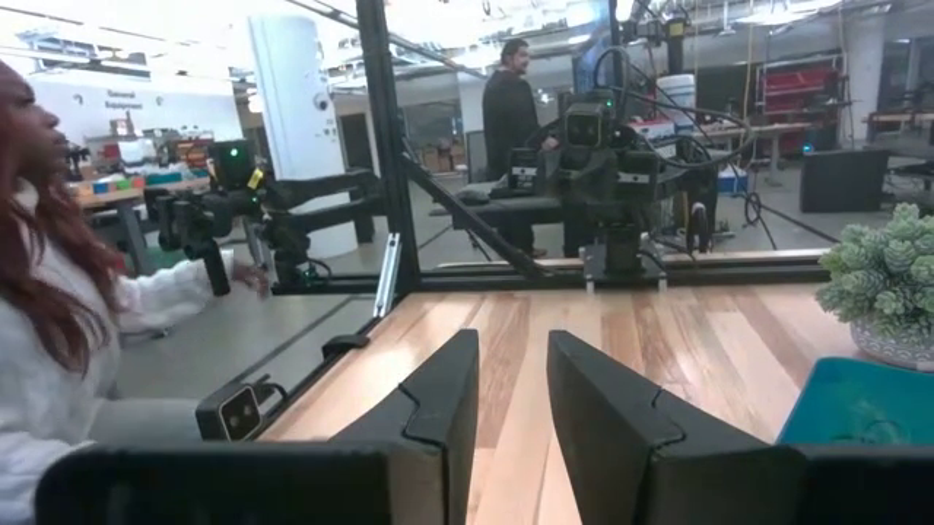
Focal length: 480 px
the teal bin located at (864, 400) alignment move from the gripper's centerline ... Right: 27 cm / down: 15 cm.
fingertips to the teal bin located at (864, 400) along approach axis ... 19 cm.
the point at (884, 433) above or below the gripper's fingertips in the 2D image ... Below.
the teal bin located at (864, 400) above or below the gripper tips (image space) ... Below.
